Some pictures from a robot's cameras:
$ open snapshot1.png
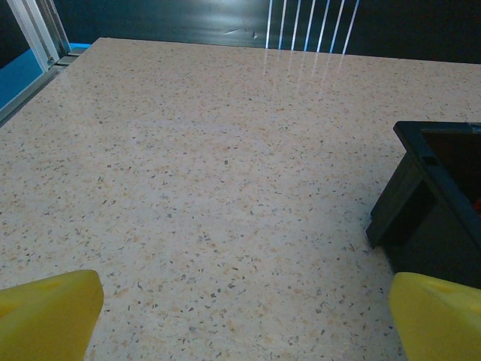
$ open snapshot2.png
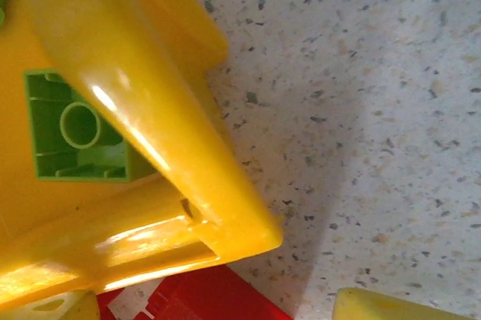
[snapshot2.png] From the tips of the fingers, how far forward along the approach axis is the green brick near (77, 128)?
1.0 inches along the approach axis.
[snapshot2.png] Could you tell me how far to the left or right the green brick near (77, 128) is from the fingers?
For the green brick near (77, 128): 1.6 inches to the left.
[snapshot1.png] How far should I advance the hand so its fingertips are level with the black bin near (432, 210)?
2.3 inches.
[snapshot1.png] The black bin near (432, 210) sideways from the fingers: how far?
3.8 inches to the right.
